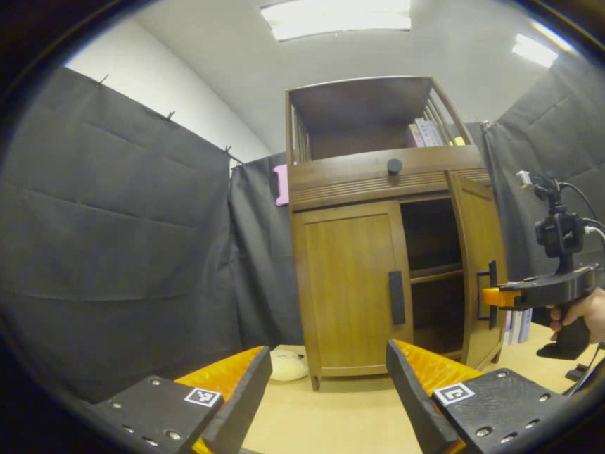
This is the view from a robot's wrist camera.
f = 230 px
**Question:** Depth-wise, which is further back, the point at (243, 165) or the point at (418, 189)?
**Answer:** the point at (243, 165)

**Question:** depth of the point at (264, 116)
(Unit: millimeters) Roughly is fine.
**Answer:** approximately 2814 mm

**Question:** distance from camera to the point at (455, 355)? (Unit: millimeters) Roughly is fine.
**Answer:** approximately 443 mm

